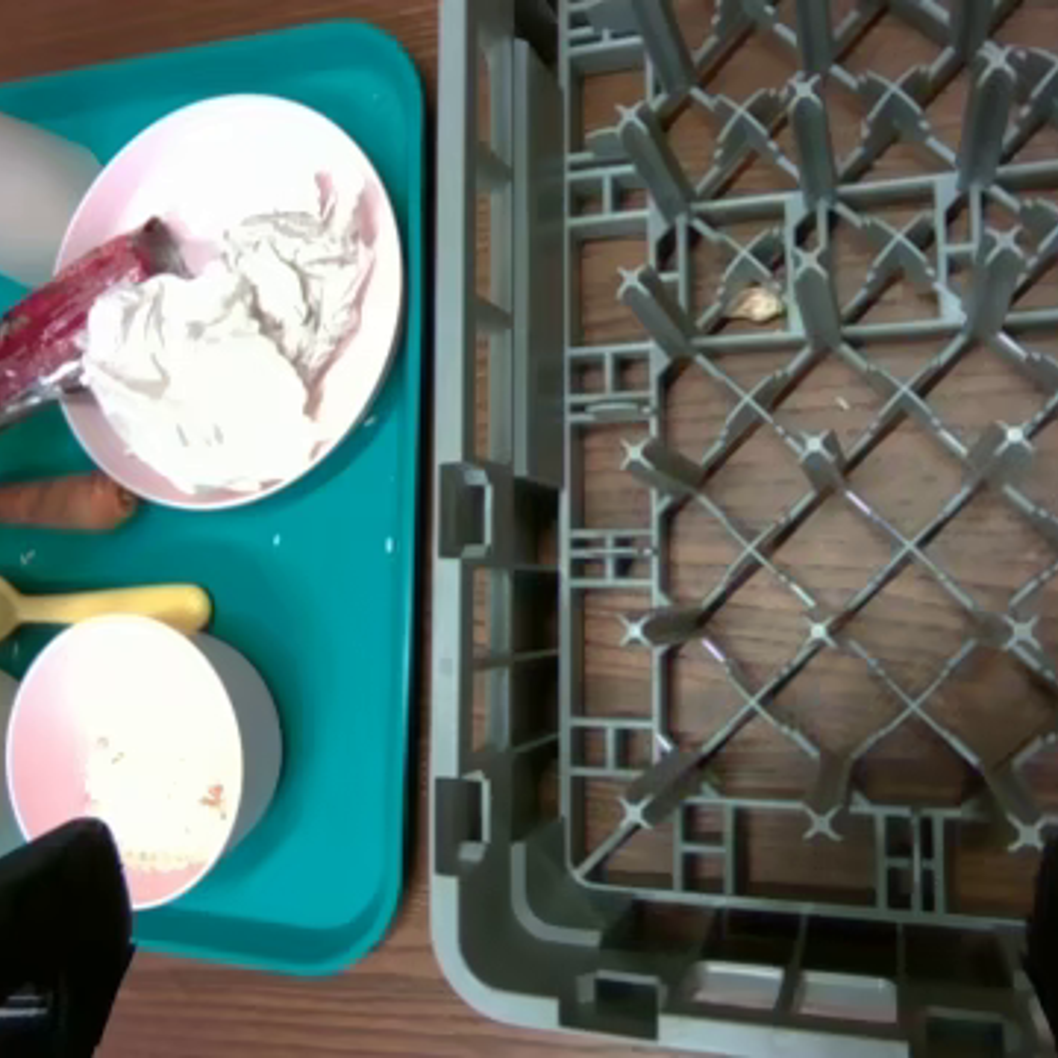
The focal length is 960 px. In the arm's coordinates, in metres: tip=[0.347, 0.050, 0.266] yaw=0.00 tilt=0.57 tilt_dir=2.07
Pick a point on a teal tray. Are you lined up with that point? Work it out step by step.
Teal tray: at (301, 559)
Spot straight below the gripper: (788, 666)
Gap right in the picture ≈ -0.211 m
Gap up in the picture ≈ 0.039 m
Picture right, in the arm's axes = (cos(yaw), sin(yaw)) = (cos(0.00), sin(0.00)) = (1.000, 0.000)
Picture up, in the arm's axes = (-sin(yaw), cos(yaw)) = (0.000, 1.000)
Move = gap right * picture right + gap up * picture up = -0.211 * (1.000, 0.000) + 0.039 * (0.000, 1.000) = (-0.211, 0.039) m
New position = tip + move = (0.347, 0.050) + (-0.211, 0.039) = (0.136, 0.089) m
Length of the move = sqrt((-0.211)^2 + 0.039^2) = 0.215 m
Lined up (within 0.02 m)? 0.215 >= 0.02, so no
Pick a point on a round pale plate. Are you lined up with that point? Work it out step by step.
Round pale plate: at (236, 160)
Spot straight below the gripper: (788, 666)
Gap right in the picture ≈ -0.245 m
Gap up in the picture ≈ 0.221 m
Picture right, in the arm's axes = (cos(yaw), sin(yaw)) = (cos(0.00), sin(0.00)) = (1.000, 0.000)
Picture up, in the arm's axes = (-sin(yaw), cos(yaw)) = (0.000, 1.000)
Move = gap right * picture right + gap up * picture up = -0.245 * (1.000, 0.000) + 0.221 * (0.000, 1.000) = (-0.245, 0.221) m
New position = tip + move = (0.347, 0.050) + (-0.245, 0.221) = (0.102, 0.271) m
Length of the move = sqrt((-0.245)^2 + 0.221^2) = 0.330 m
Lined up (within 0.02 m)? 0.330 >= 0.02, so no
